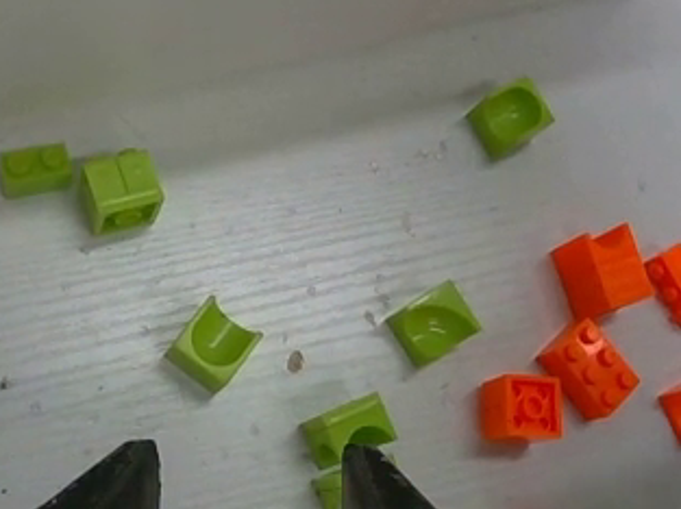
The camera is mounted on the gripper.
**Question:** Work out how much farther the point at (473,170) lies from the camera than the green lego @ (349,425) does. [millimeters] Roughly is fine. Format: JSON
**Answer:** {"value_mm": 54}

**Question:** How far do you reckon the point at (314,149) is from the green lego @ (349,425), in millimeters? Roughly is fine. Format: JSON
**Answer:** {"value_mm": 78}

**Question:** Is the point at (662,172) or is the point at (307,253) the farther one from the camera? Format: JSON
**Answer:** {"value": "point at (662,172)"}

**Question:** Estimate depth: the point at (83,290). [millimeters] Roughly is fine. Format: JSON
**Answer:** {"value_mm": 201}

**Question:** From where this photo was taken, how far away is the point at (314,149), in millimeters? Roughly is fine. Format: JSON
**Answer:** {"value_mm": 236}

